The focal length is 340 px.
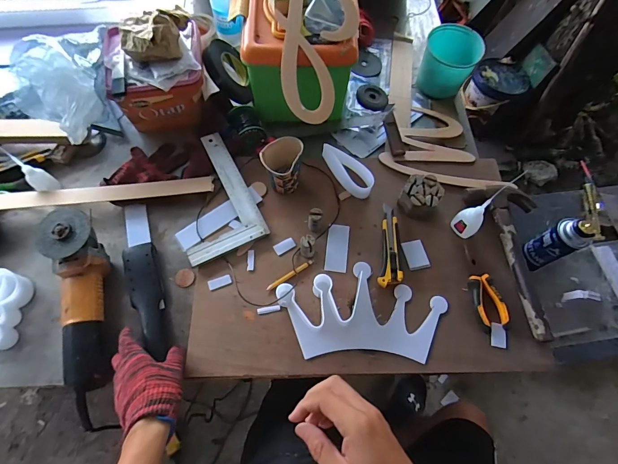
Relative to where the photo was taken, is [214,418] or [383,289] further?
[214,418]

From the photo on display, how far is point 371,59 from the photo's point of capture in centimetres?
84.0

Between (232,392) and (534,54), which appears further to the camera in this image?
(534,54)

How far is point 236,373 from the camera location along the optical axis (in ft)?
1.743

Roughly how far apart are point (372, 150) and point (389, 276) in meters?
0.298

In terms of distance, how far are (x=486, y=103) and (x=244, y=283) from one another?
4.158ft

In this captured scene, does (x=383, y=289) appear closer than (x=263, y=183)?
Yes

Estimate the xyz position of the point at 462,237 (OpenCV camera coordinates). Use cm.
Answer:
(28.5, 1.0, 63.1)

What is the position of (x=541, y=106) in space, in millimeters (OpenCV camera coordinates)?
(929, -503, 1356)

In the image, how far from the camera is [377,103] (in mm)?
780

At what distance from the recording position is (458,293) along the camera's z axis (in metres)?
0.592

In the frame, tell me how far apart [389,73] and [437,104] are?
0.140 m

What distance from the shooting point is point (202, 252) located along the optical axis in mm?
601

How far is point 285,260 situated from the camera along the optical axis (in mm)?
614

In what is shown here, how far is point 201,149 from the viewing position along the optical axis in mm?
697

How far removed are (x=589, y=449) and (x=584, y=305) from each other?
2.937 feet

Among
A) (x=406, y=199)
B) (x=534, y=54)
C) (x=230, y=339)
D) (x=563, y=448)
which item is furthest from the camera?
(x=534, y=54)

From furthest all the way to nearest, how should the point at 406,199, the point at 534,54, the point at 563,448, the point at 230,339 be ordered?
the point at 534,54, the point at 563,448, the point at 406,199, the point at 230,339

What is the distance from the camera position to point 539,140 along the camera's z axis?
145.5 centimetres

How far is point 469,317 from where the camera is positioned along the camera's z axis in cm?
57.8

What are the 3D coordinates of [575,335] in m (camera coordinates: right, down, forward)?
(0.524, 0.204, 0.668)

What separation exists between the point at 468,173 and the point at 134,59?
2.288 feet

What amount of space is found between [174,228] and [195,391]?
796 mm
